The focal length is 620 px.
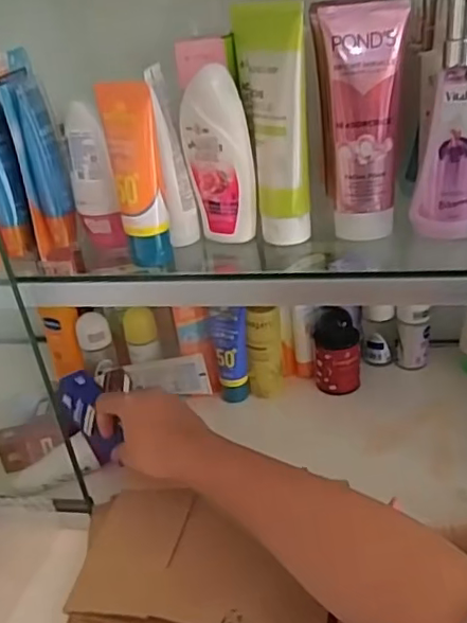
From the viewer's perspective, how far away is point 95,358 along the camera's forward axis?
77.4 centimetres

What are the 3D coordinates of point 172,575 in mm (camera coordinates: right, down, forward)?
(-47, 203, 465)

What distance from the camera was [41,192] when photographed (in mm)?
494

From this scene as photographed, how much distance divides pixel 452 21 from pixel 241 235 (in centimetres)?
20.2

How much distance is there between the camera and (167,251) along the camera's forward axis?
47.7 centimetres

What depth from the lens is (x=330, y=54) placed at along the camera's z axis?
1.402 ft

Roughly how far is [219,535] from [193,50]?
0.373 meters

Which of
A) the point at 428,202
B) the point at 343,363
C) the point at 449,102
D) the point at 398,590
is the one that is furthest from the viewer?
the point at 343,363

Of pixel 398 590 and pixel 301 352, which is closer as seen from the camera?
pixel 398 590

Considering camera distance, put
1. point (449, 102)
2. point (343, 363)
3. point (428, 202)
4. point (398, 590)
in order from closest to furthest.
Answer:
point (398, 590) → point (449, 102) → point (428, 202) → point (343, 363)

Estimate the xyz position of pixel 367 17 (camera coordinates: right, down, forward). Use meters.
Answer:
(0.089, -0.192, 0.418)

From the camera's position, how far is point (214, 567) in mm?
462

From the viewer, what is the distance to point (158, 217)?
462 mm

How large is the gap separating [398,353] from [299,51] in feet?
1.399

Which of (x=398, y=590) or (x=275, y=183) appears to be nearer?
(x=398, y=590)

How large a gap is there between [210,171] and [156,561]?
304mm

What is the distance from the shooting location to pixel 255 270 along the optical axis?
0.510 meters

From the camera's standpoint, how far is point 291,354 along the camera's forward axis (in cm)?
74.5

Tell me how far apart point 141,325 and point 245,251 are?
0.879 feet

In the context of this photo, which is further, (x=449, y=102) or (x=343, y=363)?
(x=343, y=363)

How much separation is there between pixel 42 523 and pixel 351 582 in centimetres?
33.8

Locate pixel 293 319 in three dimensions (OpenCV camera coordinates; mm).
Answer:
(71, 10, 727)

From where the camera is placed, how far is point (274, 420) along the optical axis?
79.4 centimetres
